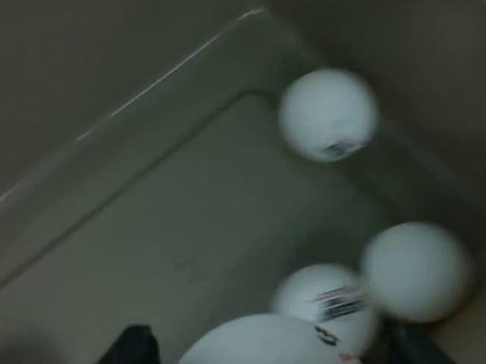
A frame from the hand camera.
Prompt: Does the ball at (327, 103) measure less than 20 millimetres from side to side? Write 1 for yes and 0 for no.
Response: 0

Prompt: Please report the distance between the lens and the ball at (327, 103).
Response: ~276 millimetres

